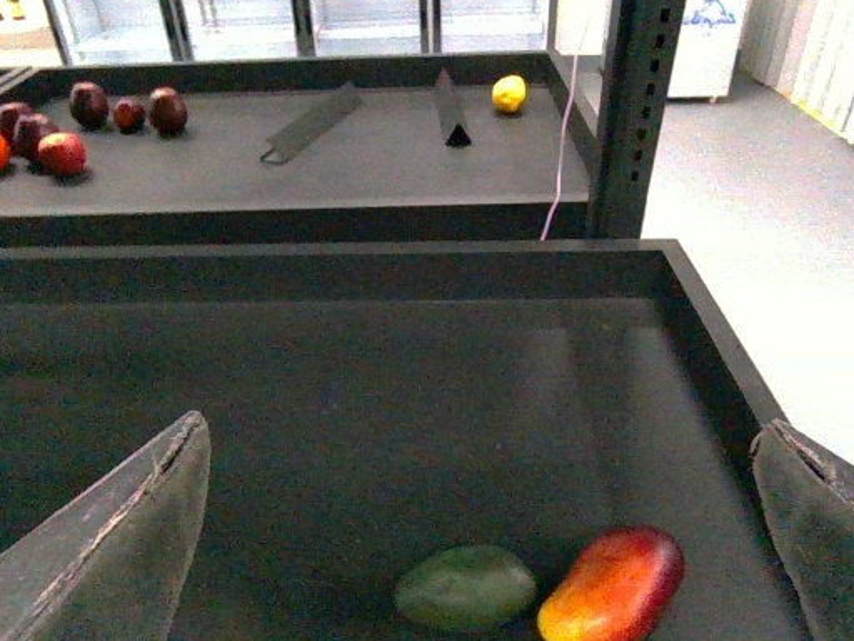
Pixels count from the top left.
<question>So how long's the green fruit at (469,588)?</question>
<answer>Around 9.8 cm, longest side.</answer>
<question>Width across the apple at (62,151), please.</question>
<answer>Probably around 7.7 cm.</answer>
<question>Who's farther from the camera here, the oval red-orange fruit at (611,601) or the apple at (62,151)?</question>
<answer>I think the apple.</answer>
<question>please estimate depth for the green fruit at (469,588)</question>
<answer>It's about 45.8 cm away.</answer>
